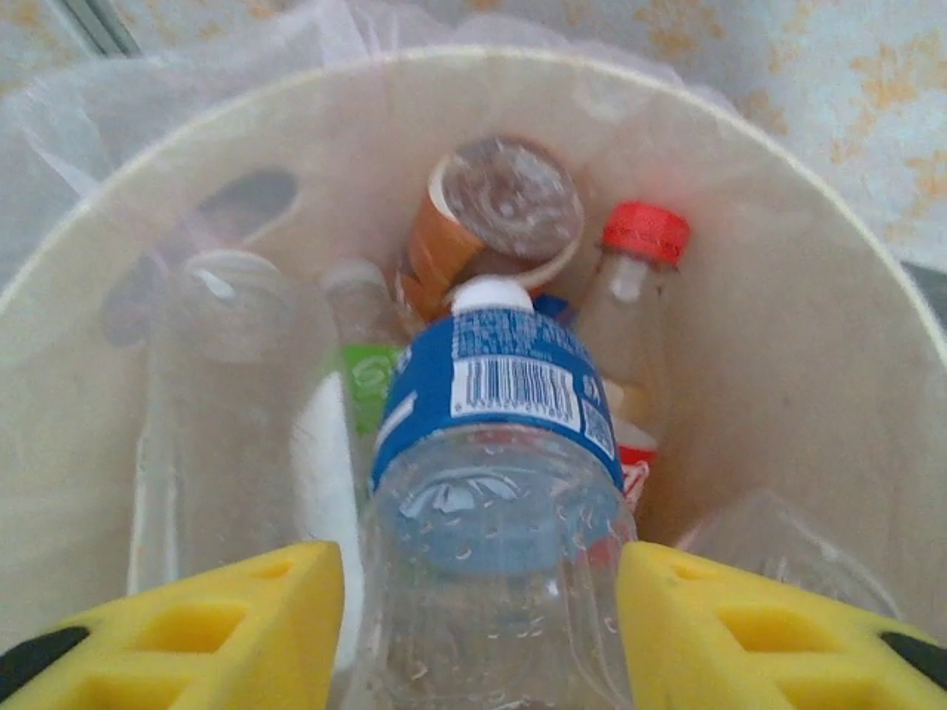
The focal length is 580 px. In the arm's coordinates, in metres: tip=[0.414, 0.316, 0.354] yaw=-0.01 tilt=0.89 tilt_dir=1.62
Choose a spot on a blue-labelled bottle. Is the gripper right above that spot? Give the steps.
Blue-labelled bottle: at (497, 521)
Where the gripper would land: (494, 581)
Gap right in the image ≈ 0.001 m
Gap up in the image ≈ 0.013 m
Image right, in the arm's axes = (cos(yaw), sin(yaw)) = (cos(-0.01), sin(-0.01)) = (1.000, -0.010)
Image up, in the arm's axes = (-sin(yaw), cos(yaw)) = (0.010, 1.000)
Move = gap right × image right + gap up × image up = 0.001 × (1.000, -0.010) + 0.013 × (0.010, 1.000) = (0.001, 0.013) m
Target = tip + move = (0.414, 0.316) + (0.001, 0.013) = (0.415, 0.329) m
Distance to move = √(0.001² + 0.013²) = 0.013 m
Lined up (within 0.02 m)? 0.013 < 0.02, so yes
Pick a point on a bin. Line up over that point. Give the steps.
Bin: at (807, 346)
Where the gripper would land: (494, 581)
Gap right in the image ≈ 0.098 m
Gap up in the image ≈ 0.071 m
Image right, in the arm's axes = (cos(yaw), sin(yaw)) = (cos(-0.01), sin(-0.01)) = (1.000, -0.010)
Image up, in the arm's axes = (-sin(yaw), cos(yaw)) = (0.010, 1.000)
Move = gap right × image right + gap up × image up = 0.098 × (1.000, -0.010) + 0.071 × (0.010, 1.000) = (0.099, 0.070) m
Target = tip + move = (0.414, 0.316) + (0.099, 0.070) = (0.513, 0.386) m
Distance to move = √(0.099² + 0.070²) = 0.121 m
Lined up already (within 0.02 m)? 0.121 ≥ 0.02, so no
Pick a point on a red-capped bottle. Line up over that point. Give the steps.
Red-capped bottle: at (645, 237)
Where the gripper would land: (494, 581)
Gap right in the image ≈ 0.053 m
Gap up in the image ≈ 0.115 m
Image right, in the arm's axes = (cos(yaw), sin(yaw)) = (cos(-0.01), sin(-0.01)) = (1.000, -0.010)
Image up, in the arm's axes = (-sin(yaw), cos(yaw)) = (0.010, 1.000)
Move = gap right × image right + gap up × image up = 0.053 × (1.000, -0.010) + 0.115 × (0.010, 1.000) = (0.054, 0.114) m
Target = tip + move = (0.414, 0.316) + (0.054, 0.114) = (0.468, 0.430) m
Distance to move = √(0.054² + 0.114²) = 0.126 m
Lined up already (within 0.02 m)? 0.126 ≥ 0.02, so no
